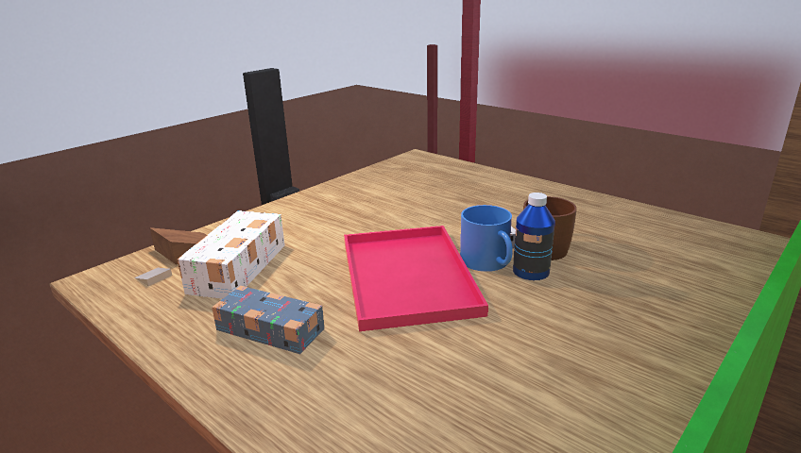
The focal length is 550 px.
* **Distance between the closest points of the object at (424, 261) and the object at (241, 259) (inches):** 5
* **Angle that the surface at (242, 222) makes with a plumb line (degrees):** 90
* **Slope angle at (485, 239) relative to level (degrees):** 90
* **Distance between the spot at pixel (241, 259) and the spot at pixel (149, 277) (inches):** 7
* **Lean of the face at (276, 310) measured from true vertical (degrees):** 90
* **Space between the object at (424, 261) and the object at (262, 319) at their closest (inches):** 2
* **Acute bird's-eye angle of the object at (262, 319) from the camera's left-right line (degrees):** 24
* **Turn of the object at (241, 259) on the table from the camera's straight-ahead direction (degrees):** 14
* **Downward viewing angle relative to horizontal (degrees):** 25
